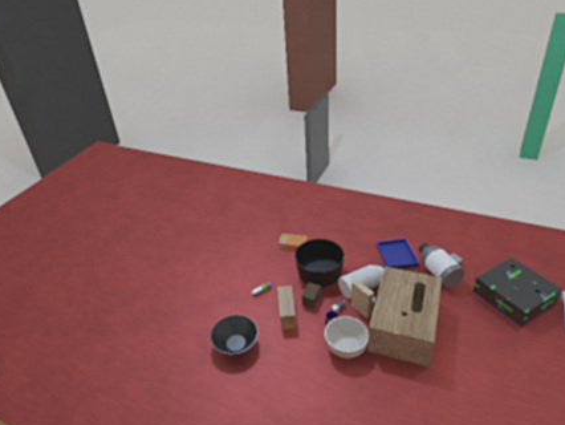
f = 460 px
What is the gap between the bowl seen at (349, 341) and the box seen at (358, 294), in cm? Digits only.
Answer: 4.7
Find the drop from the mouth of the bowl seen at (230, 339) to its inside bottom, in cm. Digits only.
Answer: 3.3
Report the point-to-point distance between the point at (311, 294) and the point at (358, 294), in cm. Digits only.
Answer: 11.2
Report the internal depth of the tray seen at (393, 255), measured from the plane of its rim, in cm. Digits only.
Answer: 1.1
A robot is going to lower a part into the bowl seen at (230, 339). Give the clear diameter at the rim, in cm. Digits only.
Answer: 10.1
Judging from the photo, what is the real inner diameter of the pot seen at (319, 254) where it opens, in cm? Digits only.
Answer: 12.1
